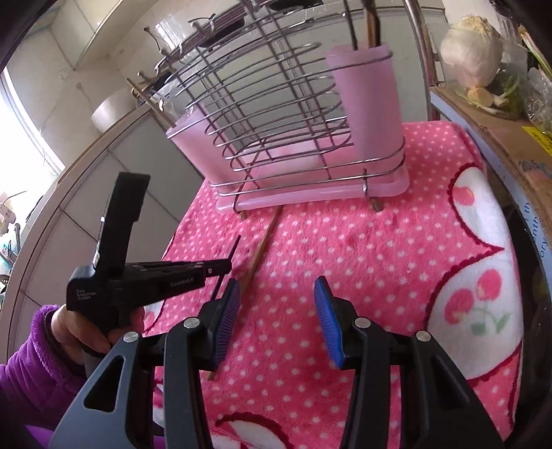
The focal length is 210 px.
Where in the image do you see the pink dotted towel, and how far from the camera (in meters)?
[345, 259], 0.205 meters

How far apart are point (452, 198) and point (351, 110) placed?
0.503 feet

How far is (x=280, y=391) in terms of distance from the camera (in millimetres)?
149

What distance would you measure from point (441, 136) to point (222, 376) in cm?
42.1

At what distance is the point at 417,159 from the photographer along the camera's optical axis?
0.757 feet

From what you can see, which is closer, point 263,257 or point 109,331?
point 109,331

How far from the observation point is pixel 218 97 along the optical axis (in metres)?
0.846

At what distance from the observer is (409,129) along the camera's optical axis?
0.262 m

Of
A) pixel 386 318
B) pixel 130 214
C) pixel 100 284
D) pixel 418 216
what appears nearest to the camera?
pixel 100 284

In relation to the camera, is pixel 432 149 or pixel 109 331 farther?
pixel 432 149

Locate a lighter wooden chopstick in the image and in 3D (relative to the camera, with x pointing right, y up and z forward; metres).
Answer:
[262,249], at (-0.018, -0.026, 0.261)

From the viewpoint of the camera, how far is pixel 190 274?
15.9cm

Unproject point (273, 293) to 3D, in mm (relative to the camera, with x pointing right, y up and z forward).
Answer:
(-4, -69, 219)

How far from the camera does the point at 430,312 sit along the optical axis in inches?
5.32

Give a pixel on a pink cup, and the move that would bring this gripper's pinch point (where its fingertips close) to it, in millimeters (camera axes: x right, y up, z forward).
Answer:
[362,86], offset (66, 147, 1)

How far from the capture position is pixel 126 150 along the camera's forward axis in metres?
0.774

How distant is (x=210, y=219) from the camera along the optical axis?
13.84 inches

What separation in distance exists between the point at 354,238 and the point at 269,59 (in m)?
0.853

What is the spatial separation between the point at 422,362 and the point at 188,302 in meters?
0.279

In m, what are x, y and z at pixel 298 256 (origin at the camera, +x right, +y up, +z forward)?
(0.024, -0.031, 0.233)
